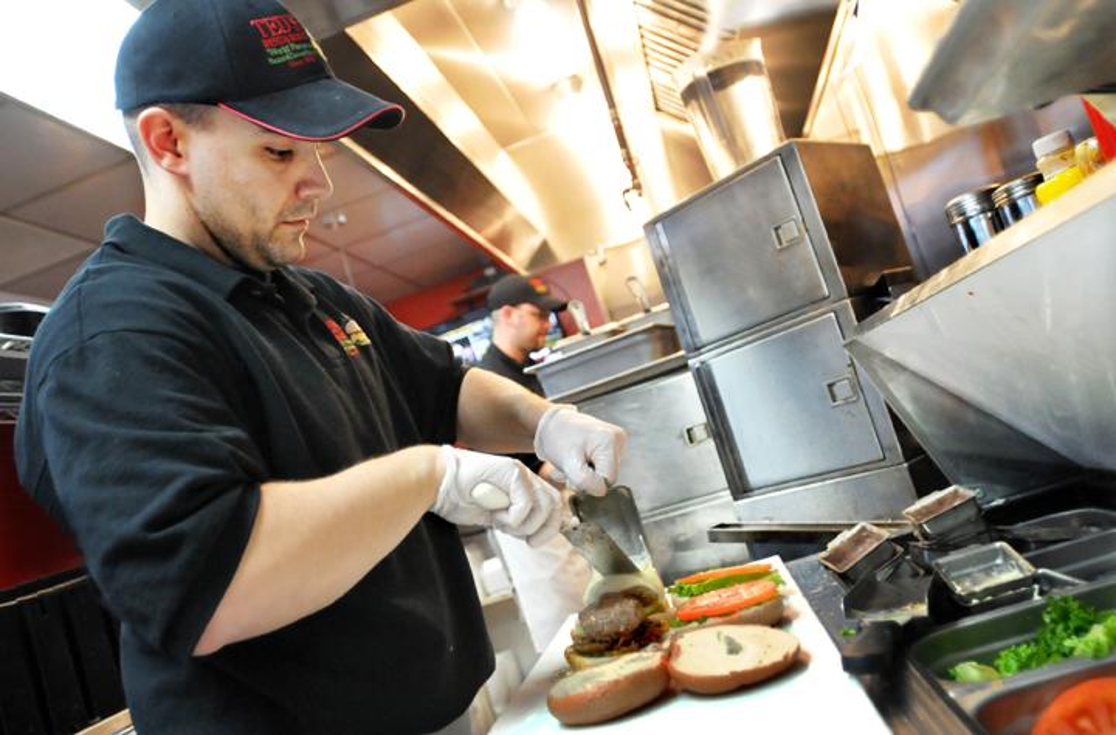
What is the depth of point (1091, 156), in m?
1.370
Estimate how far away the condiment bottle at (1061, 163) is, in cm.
151.3
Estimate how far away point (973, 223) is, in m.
1.817
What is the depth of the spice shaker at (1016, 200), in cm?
163.5
